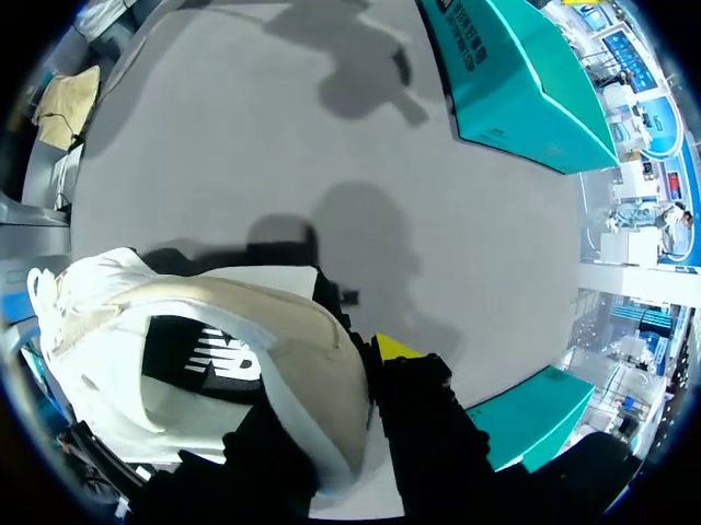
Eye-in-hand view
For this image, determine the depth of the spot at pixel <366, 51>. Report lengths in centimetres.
It's 22.8 centimetres away.

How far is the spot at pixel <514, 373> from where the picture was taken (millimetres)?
Around 300 millimetres.

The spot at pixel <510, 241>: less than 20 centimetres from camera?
no

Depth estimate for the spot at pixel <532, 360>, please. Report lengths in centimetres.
30.9 centimetres or so.

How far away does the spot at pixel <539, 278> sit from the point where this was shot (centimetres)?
I'd estimate 29.7 centimetres.

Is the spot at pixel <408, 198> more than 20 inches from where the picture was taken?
no

